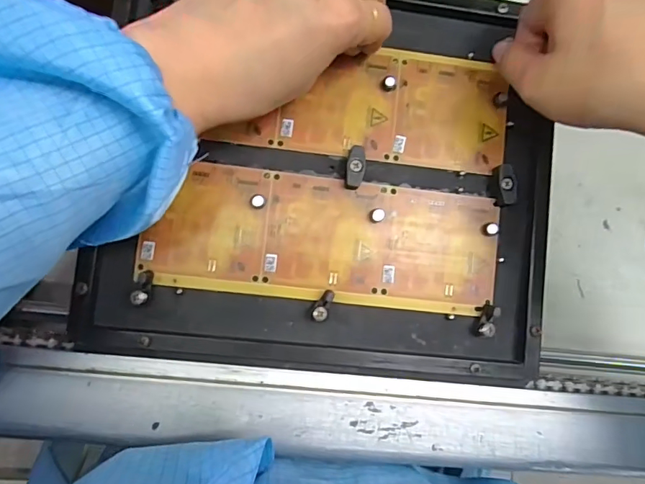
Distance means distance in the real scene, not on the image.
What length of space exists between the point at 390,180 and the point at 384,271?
0.056 metres

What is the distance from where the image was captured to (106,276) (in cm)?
27.0

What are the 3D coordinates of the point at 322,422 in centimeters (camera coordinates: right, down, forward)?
(0.0, 10.2, 26.9)

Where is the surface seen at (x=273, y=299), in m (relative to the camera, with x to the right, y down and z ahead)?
(-0.029, 0.034, 0.279)

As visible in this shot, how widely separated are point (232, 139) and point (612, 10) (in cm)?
20.1

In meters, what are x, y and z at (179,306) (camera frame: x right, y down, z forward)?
(-0.082, 0.037, 0.272)

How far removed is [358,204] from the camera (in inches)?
11.32

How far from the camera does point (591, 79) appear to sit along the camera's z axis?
21.8 centimetres

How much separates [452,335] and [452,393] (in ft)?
0.110

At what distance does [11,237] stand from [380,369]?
20.1cm

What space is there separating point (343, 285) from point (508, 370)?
11.0 centimetres

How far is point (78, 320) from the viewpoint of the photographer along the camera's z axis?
0.260 meters

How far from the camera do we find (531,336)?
284 millimetres

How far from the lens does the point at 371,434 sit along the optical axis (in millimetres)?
272

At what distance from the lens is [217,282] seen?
27.6 cm

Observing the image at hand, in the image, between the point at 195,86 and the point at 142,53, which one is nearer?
the point at 142,53

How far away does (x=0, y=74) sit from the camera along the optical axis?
183 millimetres

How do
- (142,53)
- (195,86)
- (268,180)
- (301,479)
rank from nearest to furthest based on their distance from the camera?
1. (142,53)
2. (195,86)
3. (301,479)
4. (268,180)

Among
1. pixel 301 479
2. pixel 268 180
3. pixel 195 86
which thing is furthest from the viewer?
pixel 268 180

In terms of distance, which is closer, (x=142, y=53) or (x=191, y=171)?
(x=142, y=53)

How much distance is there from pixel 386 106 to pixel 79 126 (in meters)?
0.178

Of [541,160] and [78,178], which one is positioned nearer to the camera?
[78,178]

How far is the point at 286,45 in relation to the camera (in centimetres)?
20.9
